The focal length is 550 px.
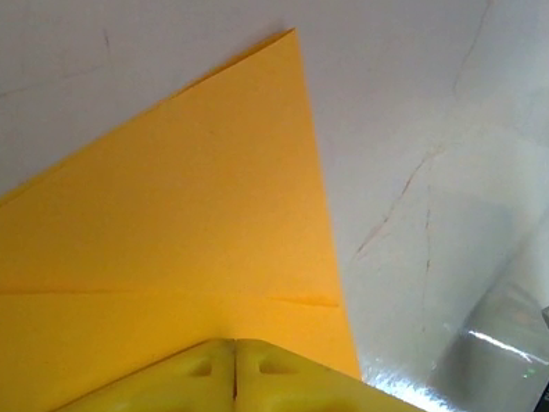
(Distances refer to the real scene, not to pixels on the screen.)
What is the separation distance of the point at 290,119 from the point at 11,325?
0.055 m

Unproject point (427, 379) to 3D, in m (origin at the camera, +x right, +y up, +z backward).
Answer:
(0.051, -0.058, -0.191)

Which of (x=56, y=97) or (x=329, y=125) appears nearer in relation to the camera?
(x=56, y=97)

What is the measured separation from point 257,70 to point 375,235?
0.062 meters

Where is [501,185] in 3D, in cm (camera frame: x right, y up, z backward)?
(8.1, 0.8, -20.3)

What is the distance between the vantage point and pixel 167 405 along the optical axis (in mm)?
73

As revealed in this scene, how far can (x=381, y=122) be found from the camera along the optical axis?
0.122 meters

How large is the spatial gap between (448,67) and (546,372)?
1.043 feet

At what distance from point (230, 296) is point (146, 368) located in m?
0.020

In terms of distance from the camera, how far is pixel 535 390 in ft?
1.213

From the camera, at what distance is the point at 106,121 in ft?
0.218

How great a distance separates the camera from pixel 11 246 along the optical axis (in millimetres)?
61

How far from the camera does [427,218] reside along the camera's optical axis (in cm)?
15.6

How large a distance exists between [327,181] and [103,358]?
2.19 inches

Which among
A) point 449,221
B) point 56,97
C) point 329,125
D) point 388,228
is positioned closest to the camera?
point 56,97

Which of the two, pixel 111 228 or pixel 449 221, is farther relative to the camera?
pixel 449 221

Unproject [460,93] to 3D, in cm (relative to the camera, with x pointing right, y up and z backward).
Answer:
(5.1, 3.1, -15.3)

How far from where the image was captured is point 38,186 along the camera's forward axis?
0.061 meters

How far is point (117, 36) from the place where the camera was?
2.53 inches

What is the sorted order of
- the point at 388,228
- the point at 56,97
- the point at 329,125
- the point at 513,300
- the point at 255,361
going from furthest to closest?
1. the point at 513,300
2. the point at 388,228
3. the point at 329,125
4. the point at 255,361
5. the point at 56,97

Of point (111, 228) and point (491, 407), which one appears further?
point (491, 407)

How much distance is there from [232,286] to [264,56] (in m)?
0.039

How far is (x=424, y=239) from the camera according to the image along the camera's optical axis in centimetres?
15.8
